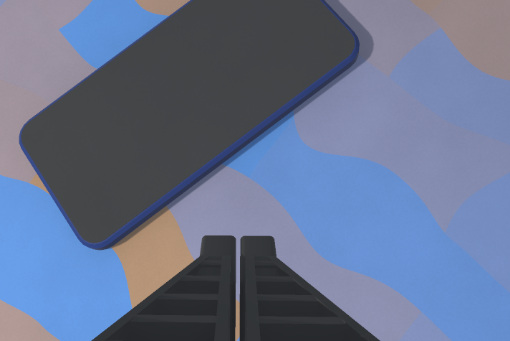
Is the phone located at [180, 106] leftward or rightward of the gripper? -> Left
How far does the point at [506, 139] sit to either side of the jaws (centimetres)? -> 10.7 cm to the right
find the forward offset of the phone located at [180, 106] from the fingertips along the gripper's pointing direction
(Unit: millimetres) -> 147 mm
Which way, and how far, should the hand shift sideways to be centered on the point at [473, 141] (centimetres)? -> 9.4 cm to the right
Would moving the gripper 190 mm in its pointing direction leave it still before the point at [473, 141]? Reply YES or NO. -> NO
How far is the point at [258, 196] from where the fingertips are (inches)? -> 5.2 in
